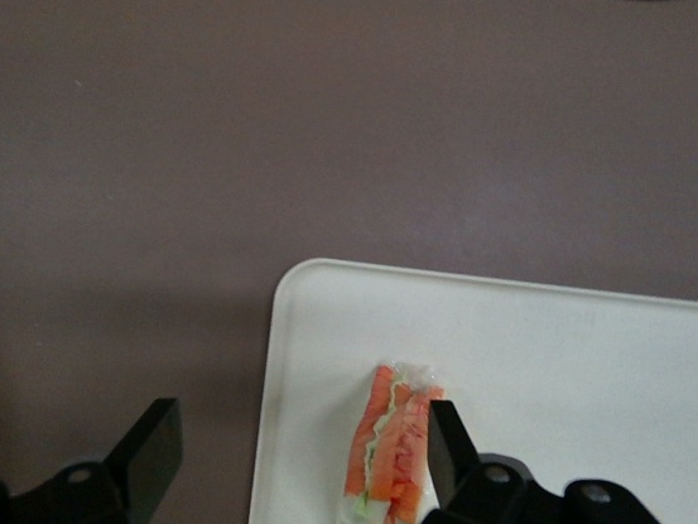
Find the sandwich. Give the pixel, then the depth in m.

389,456, 0.28 m

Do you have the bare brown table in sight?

Yep

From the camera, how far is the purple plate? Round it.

Can't see any purple plate

